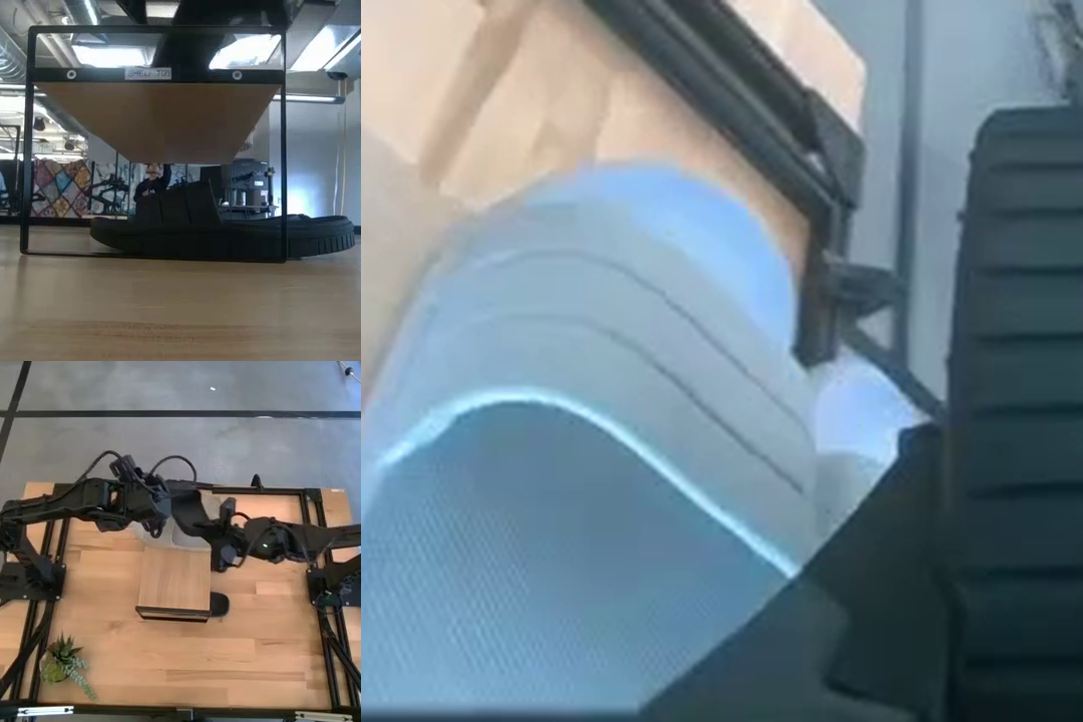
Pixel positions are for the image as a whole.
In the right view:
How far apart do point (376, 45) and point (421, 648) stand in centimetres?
34.4

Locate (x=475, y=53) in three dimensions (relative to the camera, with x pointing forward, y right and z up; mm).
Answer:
(541, -113, 145)

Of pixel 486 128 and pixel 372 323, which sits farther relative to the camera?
pixel 486 128

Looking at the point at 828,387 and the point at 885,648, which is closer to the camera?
the point at 885,648

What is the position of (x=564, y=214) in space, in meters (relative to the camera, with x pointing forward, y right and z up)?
(0.270, -0.036, 0.035)

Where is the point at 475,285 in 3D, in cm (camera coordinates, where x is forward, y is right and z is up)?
(25.6, -5.2, 1.7)

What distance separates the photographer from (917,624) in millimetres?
64

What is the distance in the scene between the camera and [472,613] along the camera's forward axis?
0.752 ft

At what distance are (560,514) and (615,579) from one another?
20mm

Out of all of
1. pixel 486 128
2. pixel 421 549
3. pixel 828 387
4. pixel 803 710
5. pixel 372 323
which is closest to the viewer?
pixel 803 710

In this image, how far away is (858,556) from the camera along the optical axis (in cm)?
7.3

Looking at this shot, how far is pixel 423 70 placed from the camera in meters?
0.512

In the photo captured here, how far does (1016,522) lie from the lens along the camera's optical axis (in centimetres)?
6.9

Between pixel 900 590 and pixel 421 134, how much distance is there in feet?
1.538

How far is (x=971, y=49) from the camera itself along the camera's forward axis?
2986mm

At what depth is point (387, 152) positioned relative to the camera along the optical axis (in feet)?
0.915

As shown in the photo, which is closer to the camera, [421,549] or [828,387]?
[421,549]

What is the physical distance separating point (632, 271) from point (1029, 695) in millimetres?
199

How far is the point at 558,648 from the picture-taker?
0.790 ft

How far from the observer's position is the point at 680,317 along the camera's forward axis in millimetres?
263

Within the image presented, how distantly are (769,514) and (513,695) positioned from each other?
0.205 ft

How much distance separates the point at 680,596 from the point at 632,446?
0.162ft

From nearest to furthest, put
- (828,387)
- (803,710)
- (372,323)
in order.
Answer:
(803,710) → (372,323) → (828,387)
